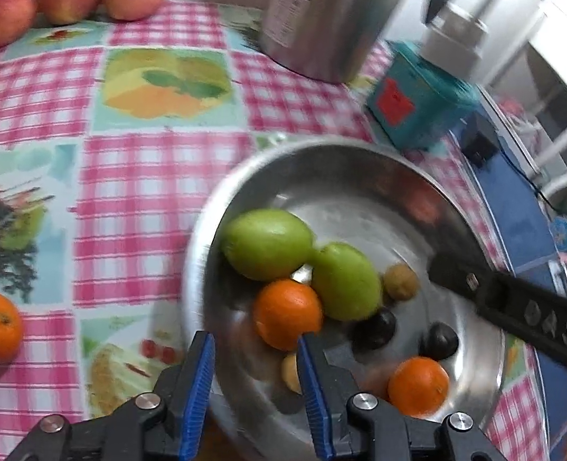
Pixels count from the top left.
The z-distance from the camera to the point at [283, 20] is 27 cm.
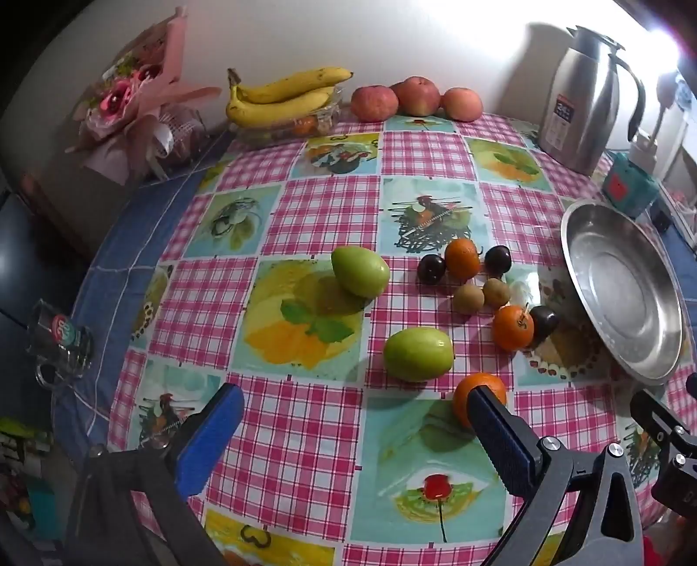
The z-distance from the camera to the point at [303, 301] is 25 cm.
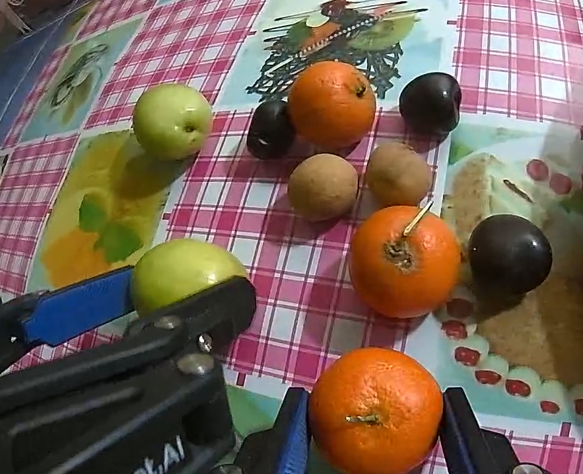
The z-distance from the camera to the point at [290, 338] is 15 cm.
